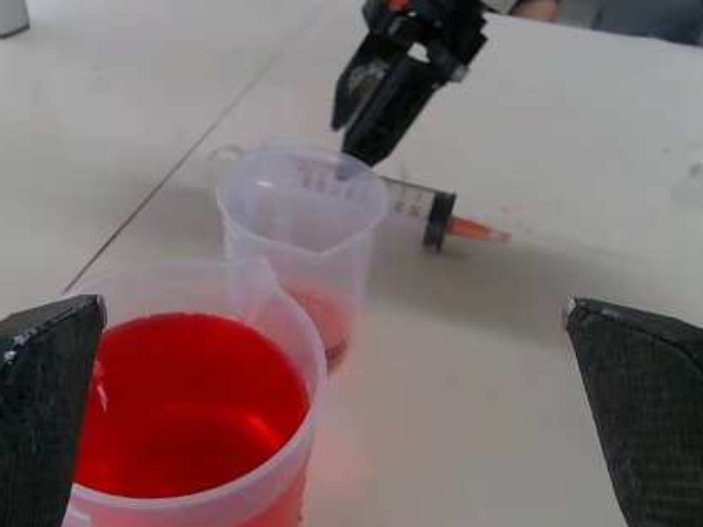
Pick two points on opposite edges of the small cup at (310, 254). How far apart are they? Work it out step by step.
Real size ≈ 6.6 cm
Edge pixels: (224, 232), (368, 269)
Size in pixels = √((368 - 224)² + (269 - 232)²) = 149 px
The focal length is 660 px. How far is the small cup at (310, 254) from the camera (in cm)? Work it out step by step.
Depth = focal length · real size / size in pixels = 660 · 6.6 / 149 = 29.2 cm
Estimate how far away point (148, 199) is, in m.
0.414
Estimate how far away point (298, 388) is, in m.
0.209
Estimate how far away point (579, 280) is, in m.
0.378
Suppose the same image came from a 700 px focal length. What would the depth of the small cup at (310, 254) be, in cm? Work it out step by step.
Depth = focal length · real size / size in pixels = 700 · 6.6 / 149 = 31.0 cm
